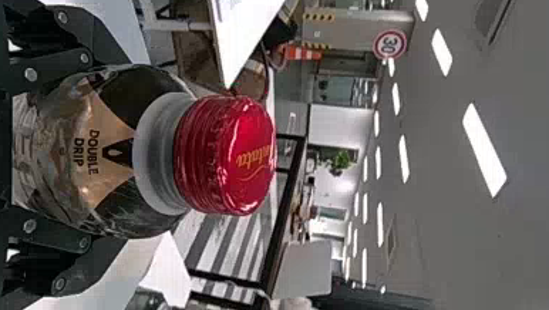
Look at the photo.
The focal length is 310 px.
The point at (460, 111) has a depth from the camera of 409 cm.
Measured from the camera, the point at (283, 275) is 139 cm away.
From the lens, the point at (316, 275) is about 130 cm away.
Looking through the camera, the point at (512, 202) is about 272 cm away.
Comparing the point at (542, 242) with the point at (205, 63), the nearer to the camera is the point at (205, 63).
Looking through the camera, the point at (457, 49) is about 444 cm away.
